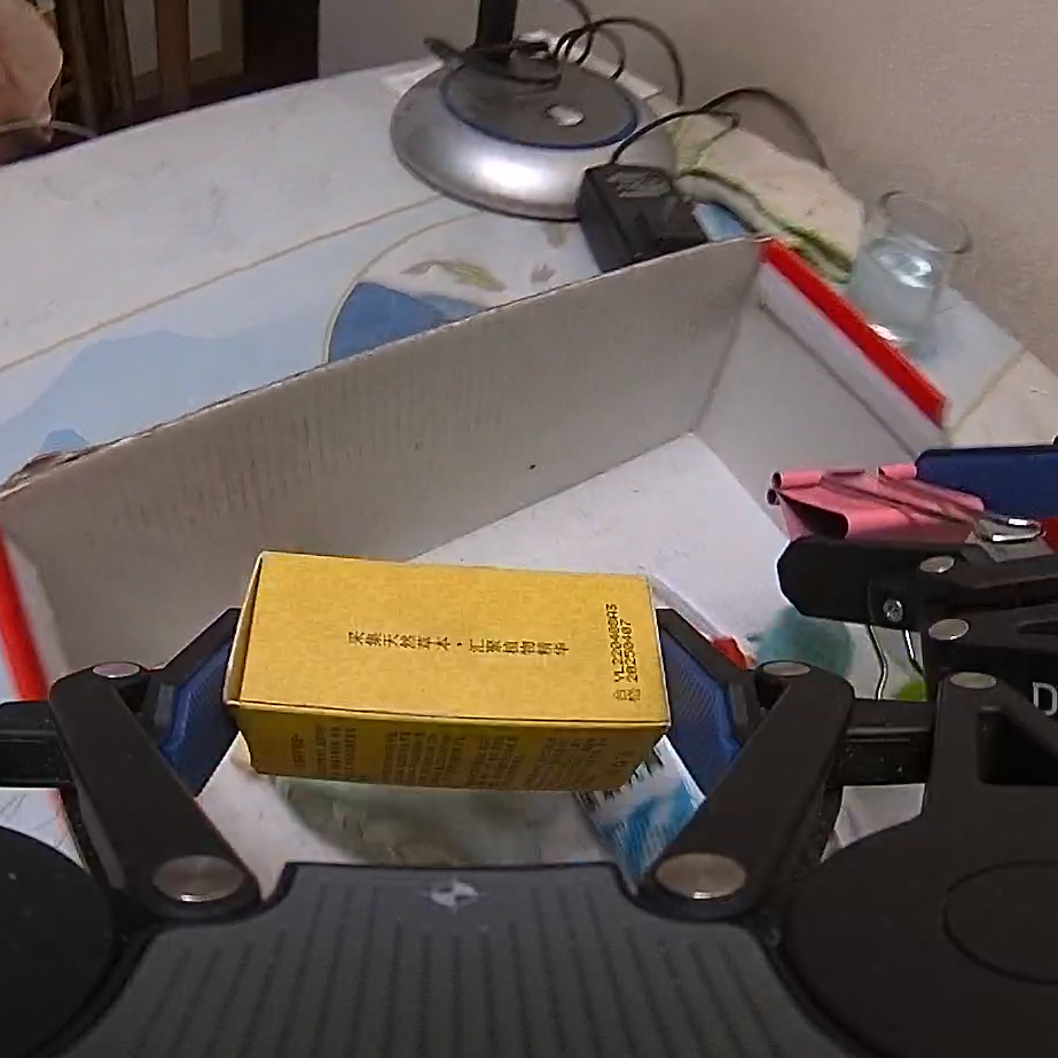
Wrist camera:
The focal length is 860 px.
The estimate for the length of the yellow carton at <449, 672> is 7 centimetres.
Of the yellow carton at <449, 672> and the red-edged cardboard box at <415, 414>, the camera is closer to the yellow carton.
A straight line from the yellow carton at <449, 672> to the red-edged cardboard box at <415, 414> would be 15 centimetres long.
